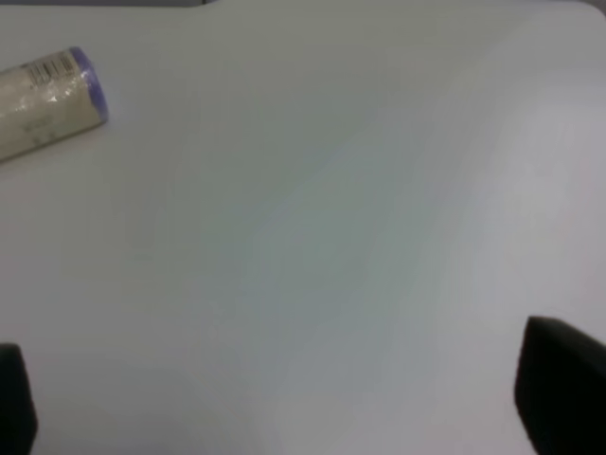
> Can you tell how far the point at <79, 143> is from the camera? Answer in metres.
0.504m
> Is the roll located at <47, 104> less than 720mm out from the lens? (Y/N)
Y
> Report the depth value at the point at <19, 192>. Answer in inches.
18.7in
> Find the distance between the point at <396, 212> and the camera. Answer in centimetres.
46.0cm
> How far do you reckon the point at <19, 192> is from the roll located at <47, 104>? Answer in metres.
0.075m
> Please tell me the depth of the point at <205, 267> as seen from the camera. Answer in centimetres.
43.3cm
